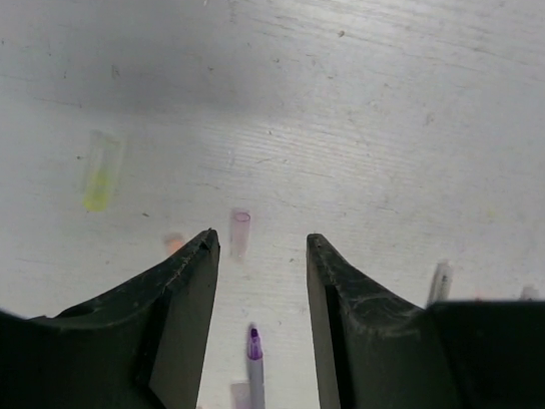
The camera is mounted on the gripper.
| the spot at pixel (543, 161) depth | 0.237m. |
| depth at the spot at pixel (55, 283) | 0.250m. |
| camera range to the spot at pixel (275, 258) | 0.255m. |
